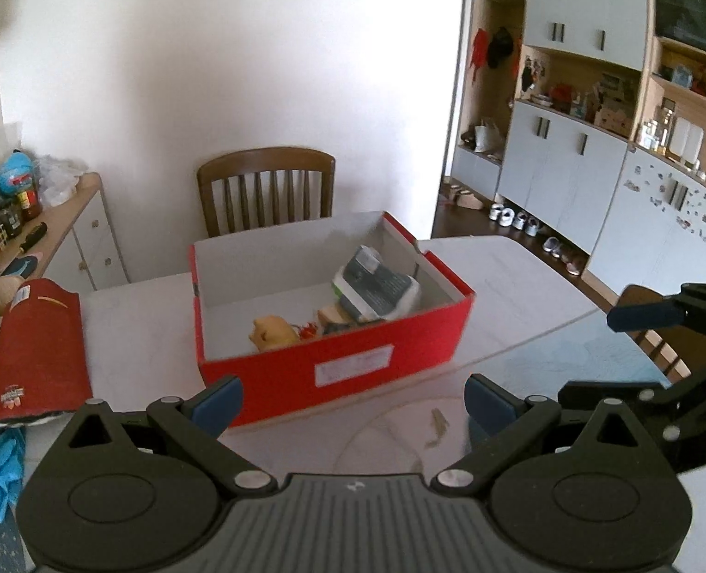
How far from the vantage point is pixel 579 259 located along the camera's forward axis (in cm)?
199.8

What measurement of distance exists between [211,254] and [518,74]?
2.578 m

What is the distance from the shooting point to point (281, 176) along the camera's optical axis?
111.3cm

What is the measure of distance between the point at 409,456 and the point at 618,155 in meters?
2.113

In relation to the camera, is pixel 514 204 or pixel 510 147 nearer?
pixel 510 147

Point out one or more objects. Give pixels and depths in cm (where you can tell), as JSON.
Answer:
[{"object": "grey-and-white packet", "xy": [376, 287], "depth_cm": 40.2}, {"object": "red bag", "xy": [39, 347]}, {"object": "red cardboard box", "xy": [339, 361], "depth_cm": 31.4}, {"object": "tan plush toy", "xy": [270, 331], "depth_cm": 37.0}, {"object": "wooden chair", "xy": [267, 161], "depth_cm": 104.3}]

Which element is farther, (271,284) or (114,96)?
(114,96)

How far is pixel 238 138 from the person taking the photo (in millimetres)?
995

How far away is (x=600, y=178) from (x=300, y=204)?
5.880 feet

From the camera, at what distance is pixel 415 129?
119.8 cm

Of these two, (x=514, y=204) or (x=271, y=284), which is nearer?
(x=271, y=284)

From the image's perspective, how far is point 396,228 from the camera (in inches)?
18.48

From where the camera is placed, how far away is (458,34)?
3.279ft

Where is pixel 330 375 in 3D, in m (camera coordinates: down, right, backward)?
(0.085, -0.022, -0.324)

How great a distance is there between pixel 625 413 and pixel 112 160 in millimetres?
1225

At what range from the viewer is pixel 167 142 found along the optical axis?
90.6 centimetres

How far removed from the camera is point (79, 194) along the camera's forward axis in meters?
0.775

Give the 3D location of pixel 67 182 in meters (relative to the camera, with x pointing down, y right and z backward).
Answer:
(-0.319, -0.850, -0.736)
